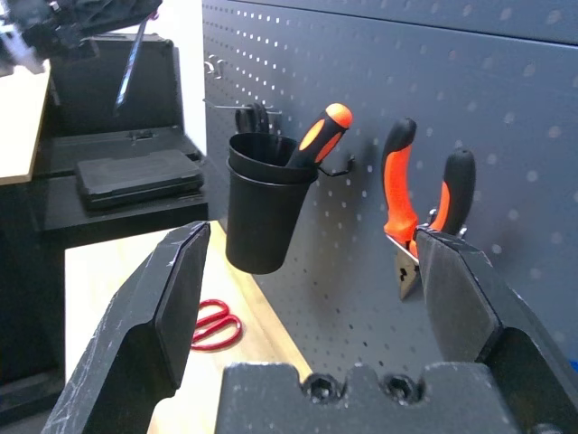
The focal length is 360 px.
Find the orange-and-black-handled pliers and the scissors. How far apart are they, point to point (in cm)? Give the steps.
Orange-and-black-handled pliers: pixel (334, 121), depth ~ 27.0 cm
Scissors: pixel (221, 318), depth ~ 54.3 cm
Gap across the image ~ 26.3 cm
Depth gap = 54.3 - 27.0 = 27.3 cm
Straight-line distance = sqrt(gap across the image**2 + depth gap**2) = sqrt(26.3**2 + 27.3**2) = 37.9 cm
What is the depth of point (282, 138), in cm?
34.0
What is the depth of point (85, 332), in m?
0.49
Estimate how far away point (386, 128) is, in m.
0.28
